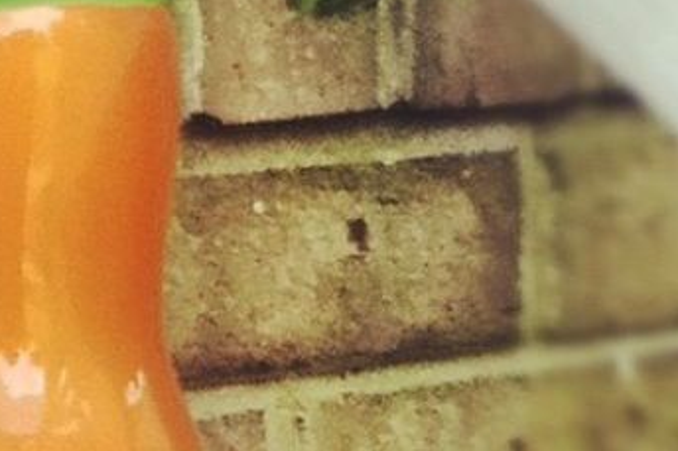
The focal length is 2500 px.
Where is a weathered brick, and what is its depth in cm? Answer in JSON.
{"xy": [341, 266], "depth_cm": 72.8}
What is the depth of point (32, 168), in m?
0.580
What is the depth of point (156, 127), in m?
0.597
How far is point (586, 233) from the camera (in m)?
0.746
